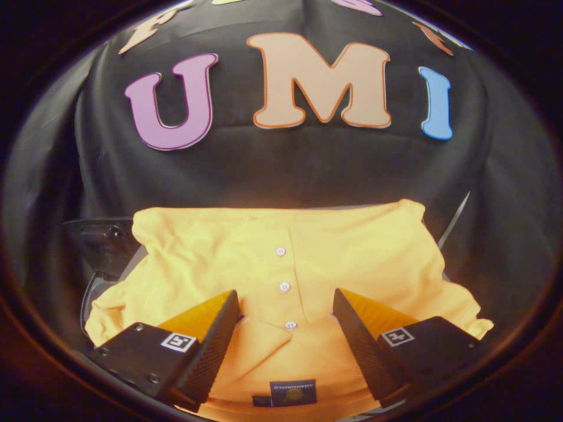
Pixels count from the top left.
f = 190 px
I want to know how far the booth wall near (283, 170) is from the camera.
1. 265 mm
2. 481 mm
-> 2.
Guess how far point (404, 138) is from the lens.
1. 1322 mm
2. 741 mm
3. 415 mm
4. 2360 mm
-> 3.
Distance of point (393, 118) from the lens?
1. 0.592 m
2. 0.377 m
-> 2.
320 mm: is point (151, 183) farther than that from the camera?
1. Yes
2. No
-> 1.
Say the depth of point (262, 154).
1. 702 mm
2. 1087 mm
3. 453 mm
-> 3.
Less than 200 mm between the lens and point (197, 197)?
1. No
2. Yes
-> 1.
